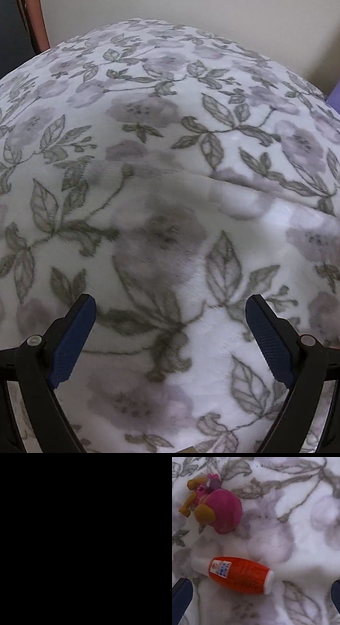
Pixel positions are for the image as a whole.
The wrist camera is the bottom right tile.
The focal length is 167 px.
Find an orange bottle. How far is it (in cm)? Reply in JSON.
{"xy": [242, 574], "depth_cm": 12.3}
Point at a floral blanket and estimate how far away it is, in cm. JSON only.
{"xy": [325, 507], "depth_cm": 14.2}
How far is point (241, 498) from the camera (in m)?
0.170
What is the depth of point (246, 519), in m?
0.161
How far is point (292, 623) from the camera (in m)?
0.118
